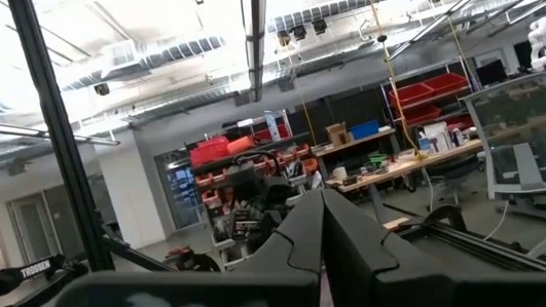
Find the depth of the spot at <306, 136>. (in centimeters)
About 246 cm.
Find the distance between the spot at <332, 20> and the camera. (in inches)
About 183 in.
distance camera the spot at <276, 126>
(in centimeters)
About 336 cm.
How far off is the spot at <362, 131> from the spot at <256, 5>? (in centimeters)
About 221 cm.
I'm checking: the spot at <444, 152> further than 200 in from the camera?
No.
